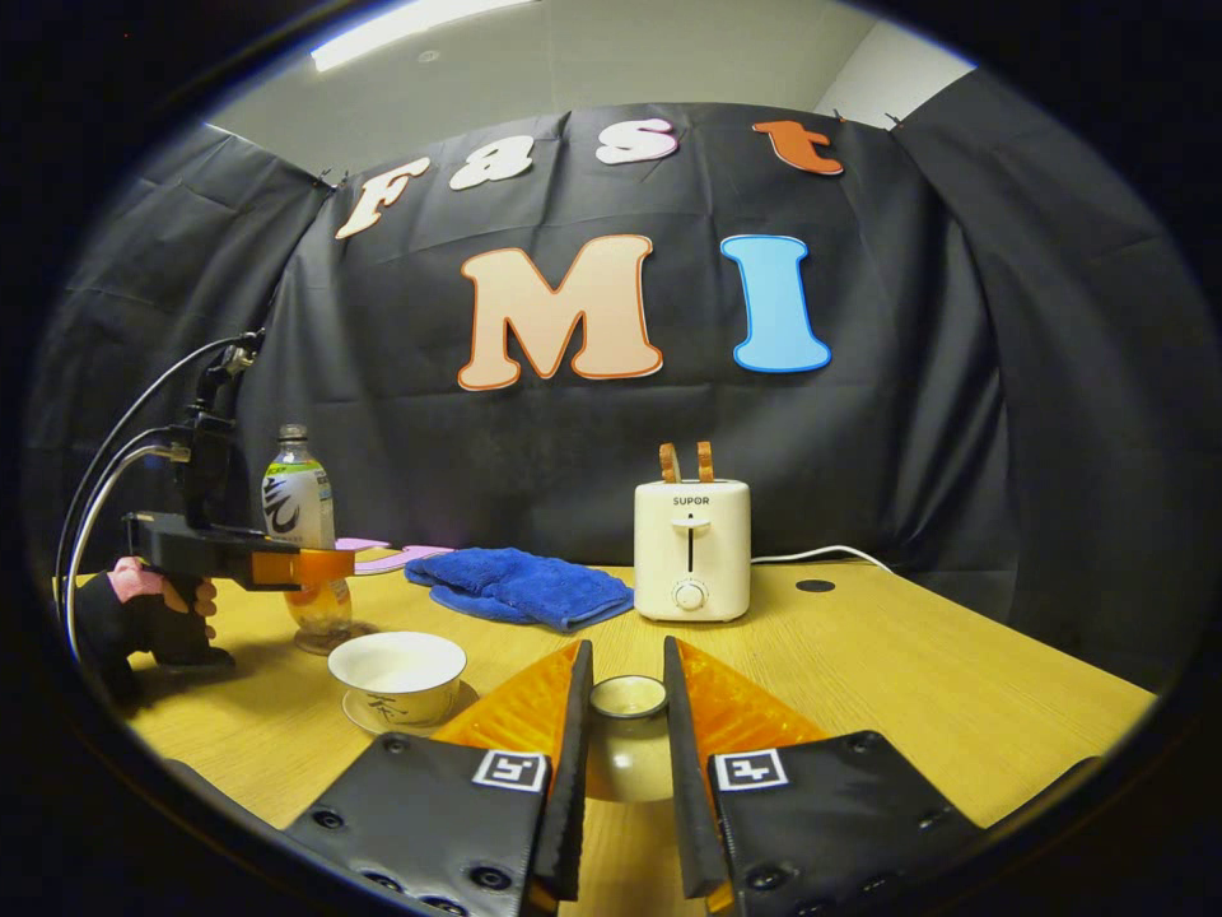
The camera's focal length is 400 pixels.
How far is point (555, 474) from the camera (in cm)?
74.4
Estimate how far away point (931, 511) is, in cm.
59.7
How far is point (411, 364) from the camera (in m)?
0.769
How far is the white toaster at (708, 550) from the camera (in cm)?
43.1
